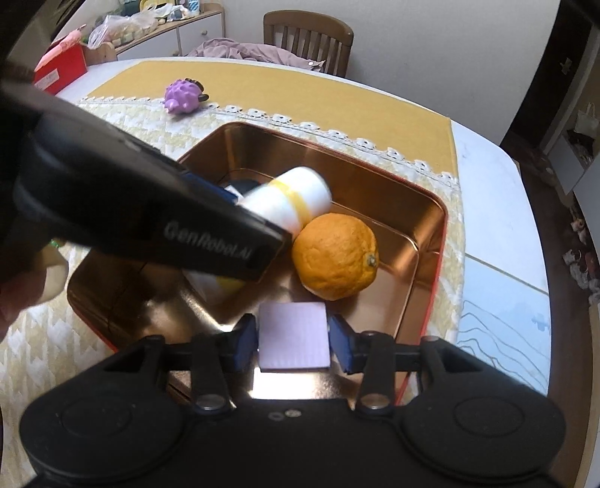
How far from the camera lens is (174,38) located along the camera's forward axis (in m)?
0.697

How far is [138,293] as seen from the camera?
181 millimetres

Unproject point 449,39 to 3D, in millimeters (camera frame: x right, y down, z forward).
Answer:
(565, -782, 657)

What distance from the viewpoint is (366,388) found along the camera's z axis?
0.063 metres

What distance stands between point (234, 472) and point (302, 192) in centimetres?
16.4

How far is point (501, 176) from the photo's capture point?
30.2 centimetres

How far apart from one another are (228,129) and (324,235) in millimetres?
123

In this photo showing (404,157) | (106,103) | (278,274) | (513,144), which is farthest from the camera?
(513,144)

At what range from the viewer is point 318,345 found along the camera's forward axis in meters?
0.159

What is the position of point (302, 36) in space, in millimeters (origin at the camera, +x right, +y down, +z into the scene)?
(33, -863, 845)

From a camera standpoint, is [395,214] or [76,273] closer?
[76,273]

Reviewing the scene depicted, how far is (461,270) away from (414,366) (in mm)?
166

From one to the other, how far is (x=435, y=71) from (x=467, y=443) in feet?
3.839

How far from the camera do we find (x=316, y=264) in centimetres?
15.3

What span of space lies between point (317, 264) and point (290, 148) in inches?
4.05

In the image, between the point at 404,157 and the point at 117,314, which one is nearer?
the point at 117,314

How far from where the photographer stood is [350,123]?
318 millimetres

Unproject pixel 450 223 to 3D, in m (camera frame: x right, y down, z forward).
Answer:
(0.154, -0.032, 0.241)

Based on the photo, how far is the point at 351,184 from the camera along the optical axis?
0.667 ft

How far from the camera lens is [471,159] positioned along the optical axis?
0.310 m

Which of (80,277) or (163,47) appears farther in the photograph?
(163,47)

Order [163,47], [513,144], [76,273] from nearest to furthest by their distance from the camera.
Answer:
1. [76,273]
2. [163,47]
3. [513,144]

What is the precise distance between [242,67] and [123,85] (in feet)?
0.816
